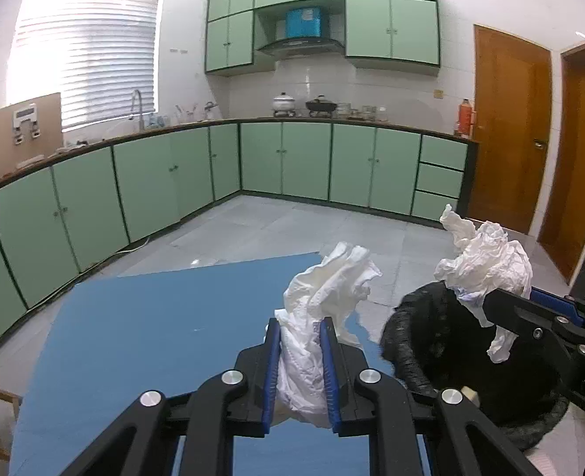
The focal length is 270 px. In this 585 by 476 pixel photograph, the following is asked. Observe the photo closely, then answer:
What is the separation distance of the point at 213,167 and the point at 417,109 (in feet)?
6.26

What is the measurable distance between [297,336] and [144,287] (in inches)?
17.89

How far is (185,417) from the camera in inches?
2.44

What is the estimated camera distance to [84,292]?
17.05 inches

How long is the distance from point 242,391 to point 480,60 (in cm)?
283.3

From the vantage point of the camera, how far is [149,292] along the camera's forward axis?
1.472ft

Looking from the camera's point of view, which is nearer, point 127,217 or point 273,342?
point 273,342

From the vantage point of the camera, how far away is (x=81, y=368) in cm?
27.0

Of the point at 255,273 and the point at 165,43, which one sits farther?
the point at 165,43

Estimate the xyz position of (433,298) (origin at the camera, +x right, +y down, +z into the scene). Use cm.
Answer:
(24.1, 10.1, 40.6)

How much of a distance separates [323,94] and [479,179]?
1.72 meters

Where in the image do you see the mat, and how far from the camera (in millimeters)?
[145, 330], 362 millimeters

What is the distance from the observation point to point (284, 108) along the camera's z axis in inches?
92.15

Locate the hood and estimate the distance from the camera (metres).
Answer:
(299, 47), 1.955 metres

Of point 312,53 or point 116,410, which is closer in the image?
point 116,410

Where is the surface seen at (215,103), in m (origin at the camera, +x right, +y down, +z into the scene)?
(-0.855, -1.497, 2.635)

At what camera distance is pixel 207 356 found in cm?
32.9

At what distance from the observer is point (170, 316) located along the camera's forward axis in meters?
0.40

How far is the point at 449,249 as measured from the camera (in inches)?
64.71
